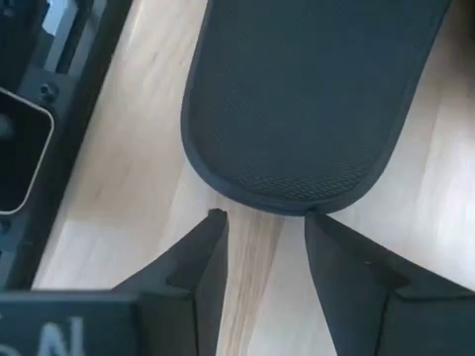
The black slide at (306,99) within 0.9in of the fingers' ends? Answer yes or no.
No.
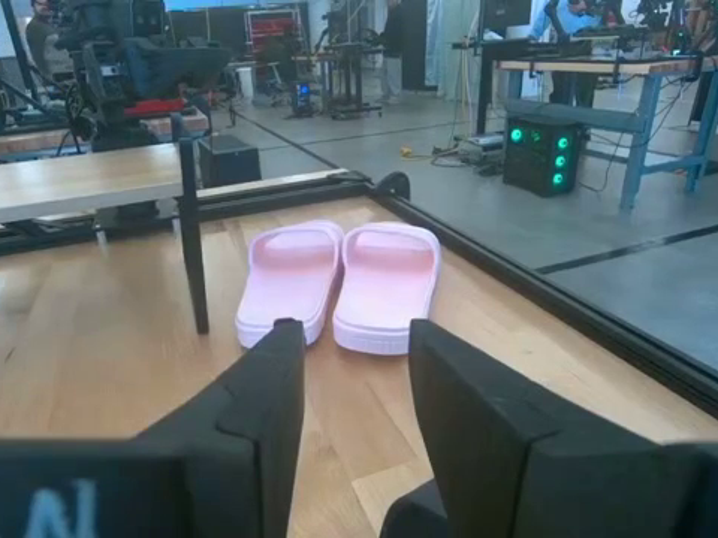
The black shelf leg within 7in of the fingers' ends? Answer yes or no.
No.
